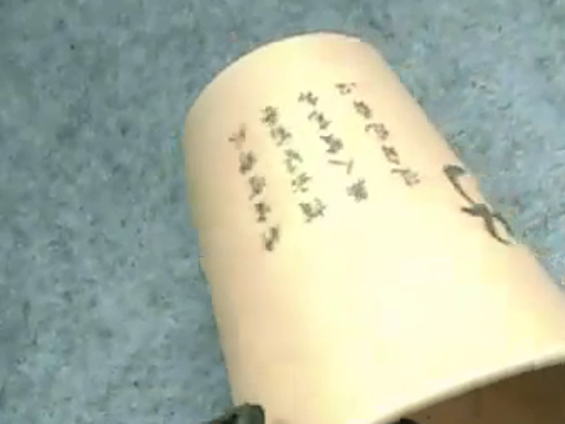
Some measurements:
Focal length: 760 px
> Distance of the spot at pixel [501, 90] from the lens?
about 20.2 centimeters
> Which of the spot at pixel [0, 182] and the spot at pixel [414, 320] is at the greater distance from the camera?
the spot at pixel [0, 182]
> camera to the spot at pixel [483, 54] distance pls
about 20.7 centimeters
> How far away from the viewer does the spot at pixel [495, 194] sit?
about 19.3 centimeters
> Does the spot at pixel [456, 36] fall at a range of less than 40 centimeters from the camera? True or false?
true
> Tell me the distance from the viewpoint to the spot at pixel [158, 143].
about 21.6 centimeters
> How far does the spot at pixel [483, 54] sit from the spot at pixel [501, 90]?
about 1.2 centimeters
